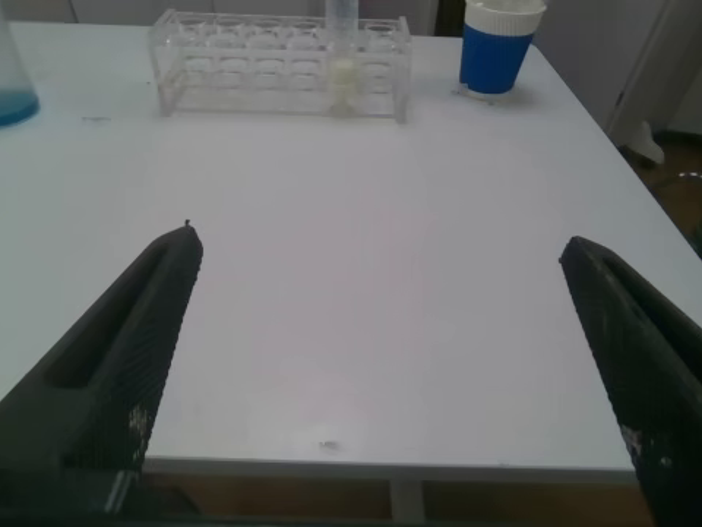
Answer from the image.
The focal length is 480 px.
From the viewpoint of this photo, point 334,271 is 318 mm away.
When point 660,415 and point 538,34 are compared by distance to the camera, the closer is point 660,415.
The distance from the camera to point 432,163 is 419 mm.
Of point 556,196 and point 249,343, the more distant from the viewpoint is point 556,196.
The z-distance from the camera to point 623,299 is 97 mm.
